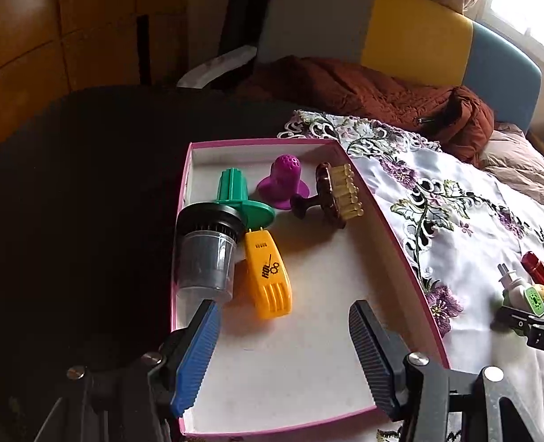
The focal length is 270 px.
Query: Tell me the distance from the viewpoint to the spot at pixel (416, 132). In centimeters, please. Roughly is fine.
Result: 61 cm
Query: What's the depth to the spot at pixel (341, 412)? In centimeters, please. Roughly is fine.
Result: 15 cm
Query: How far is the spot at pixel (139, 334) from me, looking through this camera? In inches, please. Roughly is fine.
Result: 7 in
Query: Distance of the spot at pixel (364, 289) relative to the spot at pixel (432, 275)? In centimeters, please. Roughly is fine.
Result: 9 cm
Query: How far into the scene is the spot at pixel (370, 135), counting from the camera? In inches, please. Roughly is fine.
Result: 16 in
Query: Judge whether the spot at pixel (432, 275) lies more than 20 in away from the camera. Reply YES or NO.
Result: NO
